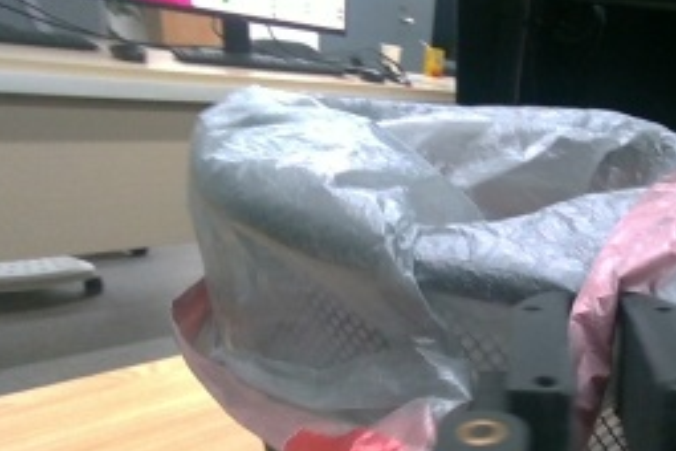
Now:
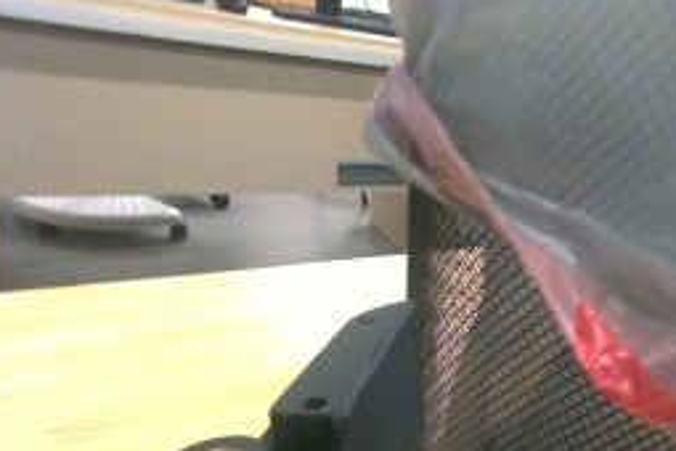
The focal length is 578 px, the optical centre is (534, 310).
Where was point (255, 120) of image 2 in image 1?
[166, 171]
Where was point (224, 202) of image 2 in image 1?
[140, 252]
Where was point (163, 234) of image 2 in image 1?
[76, 290]
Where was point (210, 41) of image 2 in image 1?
[107, 94]
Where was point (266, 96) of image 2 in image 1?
[175, 146]
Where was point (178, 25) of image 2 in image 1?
[71, 80]
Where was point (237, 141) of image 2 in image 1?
[147, 194]
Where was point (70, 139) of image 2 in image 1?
out of view
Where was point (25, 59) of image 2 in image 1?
out of view
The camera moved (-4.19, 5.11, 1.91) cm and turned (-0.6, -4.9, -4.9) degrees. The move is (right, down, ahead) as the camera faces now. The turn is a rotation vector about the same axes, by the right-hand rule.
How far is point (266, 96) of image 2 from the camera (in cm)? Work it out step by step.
Match in image 1: (175, 146)
Lens distortion: small
Corrected for the turn = (175, 146) rotated by (0.6, 4.9, 4.9) degrees = (254, 120)
Disparity in y = 120 - 96 = 24 px
Pixels from centre = 120 - 310 = -190 px
Depth = (focal length * move down - pixels from centre * move ahead) / disparity = (578 * 5.11 - (-190) * 1.91) / 24 = (2953.58 - (-362.9)) / 24 = 3316.48 / 24 = 138.2 cm
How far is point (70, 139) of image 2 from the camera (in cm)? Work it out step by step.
Match in image 1: out of view, so can't triangulate
Depth by eye ≈ 121.2 cm
